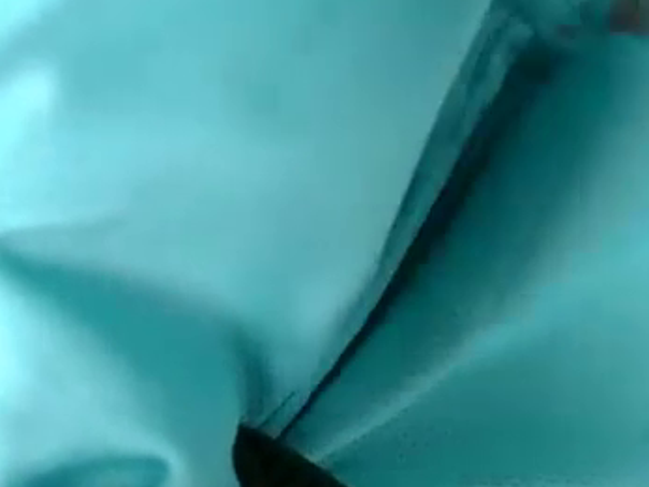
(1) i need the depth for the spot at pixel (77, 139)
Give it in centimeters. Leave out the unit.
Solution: 9.9
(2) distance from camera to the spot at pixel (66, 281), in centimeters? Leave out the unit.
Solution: 10.0
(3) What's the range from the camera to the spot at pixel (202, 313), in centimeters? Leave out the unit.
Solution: 11.0
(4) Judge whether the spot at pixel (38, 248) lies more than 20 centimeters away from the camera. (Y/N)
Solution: N
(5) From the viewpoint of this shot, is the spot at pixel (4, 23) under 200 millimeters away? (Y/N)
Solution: Y
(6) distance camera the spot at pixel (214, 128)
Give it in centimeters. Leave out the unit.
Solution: 10.2
